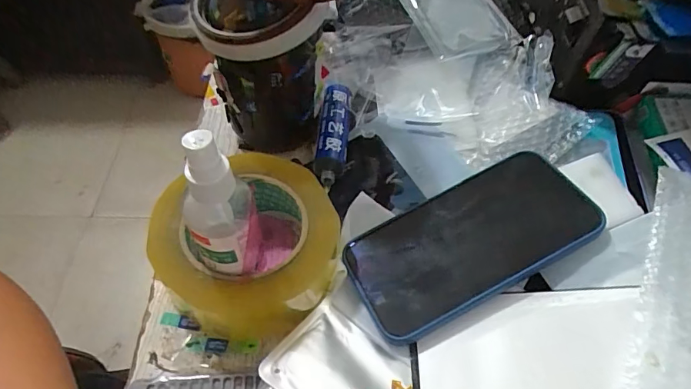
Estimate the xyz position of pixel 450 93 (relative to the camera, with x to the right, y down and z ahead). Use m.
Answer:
(0.092, -0.089, 0.386)

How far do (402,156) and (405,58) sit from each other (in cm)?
10.7

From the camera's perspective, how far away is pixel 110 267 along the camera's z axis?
113.7 cm

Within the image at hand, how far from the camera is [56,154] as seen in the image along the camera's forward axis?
131.9cm

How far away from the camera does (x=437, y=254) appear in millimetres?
292

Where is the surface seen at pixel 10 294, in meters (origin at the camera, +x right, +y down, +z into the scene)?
(-0.224, 0.066, 0.293)

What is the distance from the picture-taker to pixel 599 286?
0.897ft

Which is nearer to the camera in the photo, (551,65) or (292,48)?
(292,48)

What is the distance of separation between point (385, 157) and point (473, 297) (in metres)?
0.138

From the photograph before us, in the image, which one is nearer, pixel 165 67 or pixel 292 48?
pixel 292 48

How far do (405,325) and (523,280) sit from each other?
0.081 m

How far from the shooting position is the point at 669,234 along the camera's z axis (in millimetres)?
263

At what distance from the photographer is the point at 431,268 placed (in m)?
0.288

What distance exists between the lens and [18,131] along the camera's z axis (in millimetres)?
1348

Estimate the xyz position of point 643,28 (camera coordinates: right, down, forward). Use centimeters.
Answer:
(19.3, -10.7, 28.4)

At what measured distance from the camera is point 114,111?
1.445 metres

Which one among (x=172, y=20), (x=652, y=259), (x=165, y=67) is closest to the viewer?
(x=652, y=259)

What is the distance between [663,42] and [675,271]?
5.64 inches

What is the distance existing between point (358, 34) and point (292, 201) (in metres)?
0.195

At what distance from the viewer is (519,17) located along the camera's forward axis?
1.423 feet

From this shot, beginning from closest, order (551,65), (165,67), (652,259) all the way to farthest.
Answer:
1. (652,259)
2. (551,65)
3. (165,67)

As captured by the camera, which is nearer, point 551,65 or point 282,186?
point 282,186

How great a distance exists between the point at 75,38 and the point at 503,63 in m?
1.478
